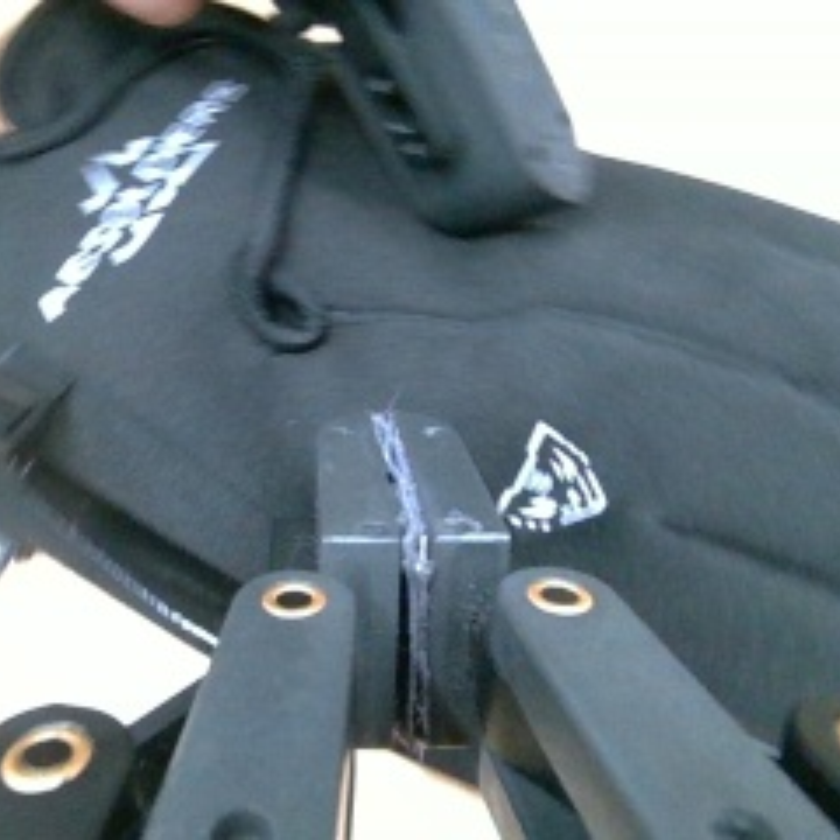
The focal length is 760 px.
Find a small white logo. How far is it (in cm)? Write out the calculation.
Pixel: (554, 477)
Endpoints: (520, 471), (604, 513)
Size in pixels = √((604 - 520)² + (513 - 471)²) = 94 px
Actual size ≈ 1.8 cm
Depth = focal length × actual size / size in pixels = 760 × 1.8 / 94 = 14.6 cm
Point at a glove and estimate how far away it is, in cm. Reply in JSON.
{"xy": [768, 421], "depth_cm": 14.8}
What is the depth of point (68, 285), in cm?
15.1
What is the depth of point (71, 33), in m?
0.18
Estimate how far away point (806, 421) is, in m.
0.15
